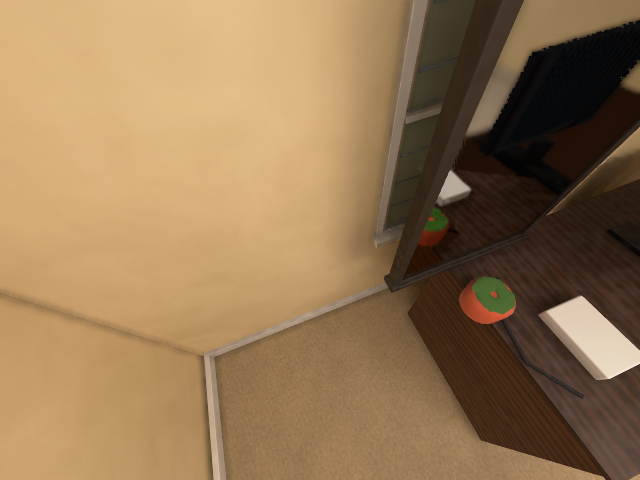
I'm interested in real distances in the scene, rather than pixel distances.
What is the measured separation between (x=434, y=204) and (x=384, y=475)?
1731mm

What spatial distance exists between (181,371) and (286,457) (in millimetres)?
879

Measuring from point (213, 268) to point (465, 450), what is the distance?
1857mm

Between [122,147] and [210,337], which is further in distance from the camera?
[210,337]

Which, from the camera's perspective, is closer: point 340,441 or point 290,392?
point 340,441

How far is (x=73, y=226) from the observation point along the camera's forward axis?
0.715 m

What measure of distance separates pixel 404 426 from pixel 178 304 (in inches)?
62.96

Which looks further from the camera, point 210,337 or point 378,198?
point 210,337

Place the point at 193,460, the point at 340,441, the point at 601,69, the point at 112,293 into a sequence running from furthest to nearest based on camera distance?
1. the point at 340,441
2. the point at 193,460
3. the point at 112,293
4. the point at 601,69

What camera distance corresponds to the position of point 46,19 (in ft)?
1.352

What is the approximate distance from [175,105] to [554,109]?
0.865 meters

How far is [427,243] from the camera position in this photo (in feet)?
2.905

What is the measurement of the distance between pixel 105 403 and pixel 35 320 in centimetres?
44.1

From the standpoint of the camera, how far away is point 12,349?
0.786 metres

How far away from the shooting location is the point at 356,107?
733 mm

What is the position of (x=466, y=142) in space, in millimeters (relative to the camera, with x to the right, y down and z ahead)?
(318, -212, 527)

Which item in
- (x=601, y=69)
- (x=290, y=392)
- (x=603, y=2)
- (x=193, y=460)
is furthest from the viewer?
(x=290, y=392)

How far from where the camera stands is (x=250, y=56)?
0.548 meters

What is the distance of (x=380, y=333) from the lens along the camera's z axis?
1925mm

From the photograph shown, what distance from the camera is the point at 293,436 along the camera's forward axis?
1623 mm

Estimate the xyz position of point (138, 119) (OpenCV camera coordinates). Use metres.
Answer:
(-0.424, -0.281, 0.567)

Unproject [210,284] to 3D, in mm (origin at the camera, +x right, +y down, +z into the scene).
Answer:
(-538, 219, 1193)

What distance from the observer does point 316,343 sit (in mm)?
1931
